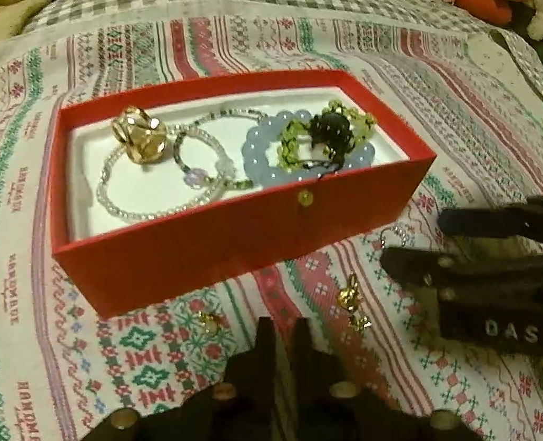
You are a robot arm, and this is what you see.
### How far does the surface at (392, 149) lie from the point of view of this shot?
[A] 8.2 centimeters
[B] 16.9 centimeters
B

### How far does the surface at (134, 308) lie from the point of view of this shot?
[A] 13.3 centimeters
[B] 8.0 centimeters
A

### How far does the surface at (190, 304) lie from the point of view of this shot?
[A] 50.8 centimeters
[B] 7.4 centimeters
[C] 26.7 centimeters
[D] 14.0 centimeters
D

